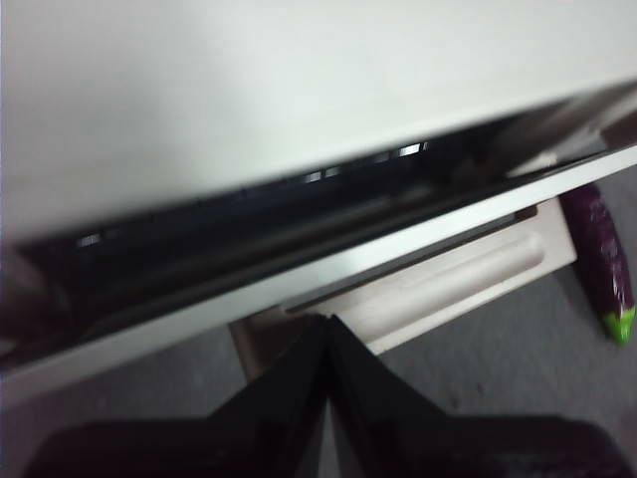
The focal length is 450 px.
Query: depth from camera for the handle located at x=448, y=289
Give it in millimeters.
Result: 167 millimeters
Query: depth from camera for the point at x=428, y=73
Give it in millimeters.
Result: 146 millimeters
Query: depth from camera for the point at x=568, y=254
Give it in millimeters.
Result: 189 millimeters
Query: depth from camera for the point at x=174, y=455
Give it in millimeters.
Result: 53 millimeters
Query: depth from camera for the point at x=616, y=57
Give it in millimeters.
Result: 173 millimeters
Query: depth from camera for the point at x=254, y=294
Give it in millimeters.
Result: 114 millimeters
Query: Does the gap between the lens and the point at x=365, y=293 exceed 76 millimeters?
Result: yes
Query: What's the distance from my viewpoint to the point at x=344, y=402 (millimeters)?
Result: 93 millimeters
